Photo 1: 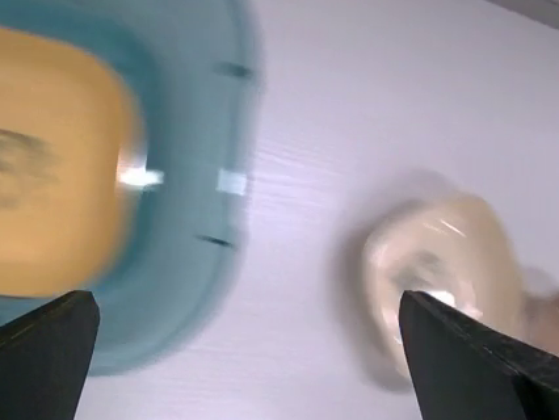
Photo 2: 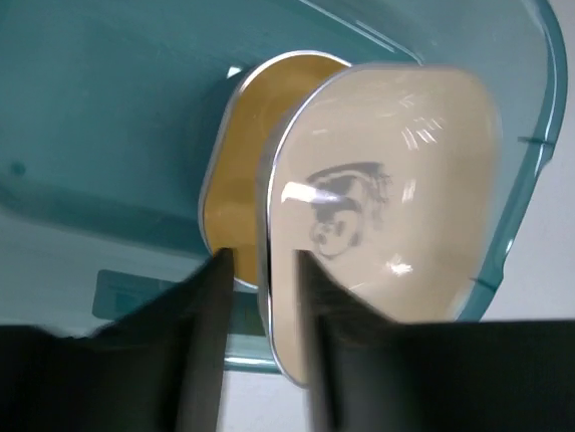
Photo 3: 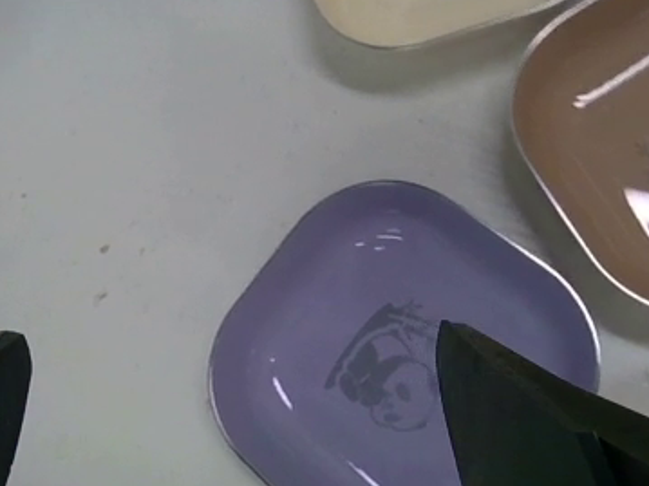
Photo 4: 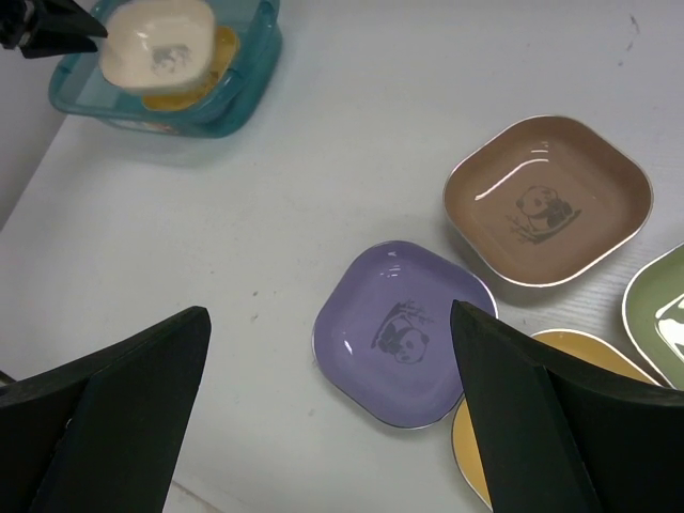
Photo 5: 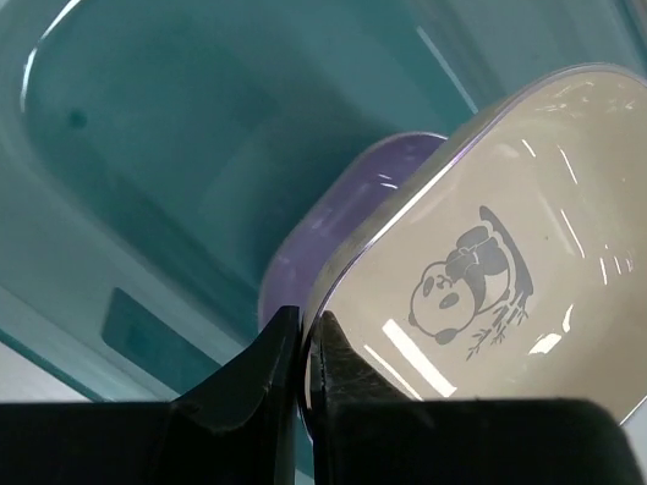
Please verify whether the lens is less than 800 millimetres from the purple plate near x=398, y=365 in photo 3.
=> yep
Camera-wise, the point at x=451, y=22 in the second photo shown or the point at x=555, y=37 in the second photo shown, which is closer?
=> the point at x=555, y=37 in the second photo shown
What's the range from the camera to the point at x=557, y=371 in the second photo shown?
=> 31 millimetres
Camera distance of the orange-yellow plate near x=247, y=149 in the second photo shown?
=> 212 millimetres
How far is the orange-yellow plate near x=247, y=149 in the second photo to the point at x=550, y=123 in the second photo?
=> 195 millimetres
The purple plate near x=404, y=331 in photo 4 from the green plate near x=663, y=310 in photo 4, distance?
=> 201 millimetres
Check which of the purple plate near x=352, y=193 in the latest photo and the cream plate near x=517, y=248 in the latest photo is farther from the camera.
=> the purple plate
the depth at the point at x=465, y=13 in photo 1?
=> 481 millimetres
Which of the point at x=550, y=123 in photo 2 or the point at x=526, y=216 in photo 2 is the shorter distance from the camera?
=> the point at x=550, y=123 in photo 2
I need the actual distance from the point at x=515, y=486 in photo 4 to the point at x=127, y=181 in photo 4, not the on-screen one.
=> 651 millimetres
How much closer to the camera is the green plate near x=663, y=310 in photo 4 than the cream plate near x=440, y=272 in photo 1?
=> 130 millimetres
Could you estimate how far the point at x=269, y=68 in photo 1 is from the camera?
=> 394 millimetres
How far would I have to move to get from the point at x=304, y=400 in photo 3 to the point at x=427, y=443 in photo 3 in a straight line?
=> 59 millimetres
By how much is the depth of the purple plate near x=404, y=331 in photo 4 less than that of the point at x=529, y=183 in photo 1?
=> 110 millimetres
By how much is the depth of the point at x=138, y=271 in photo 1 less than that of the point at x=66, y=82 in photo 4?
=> 308 millimetres
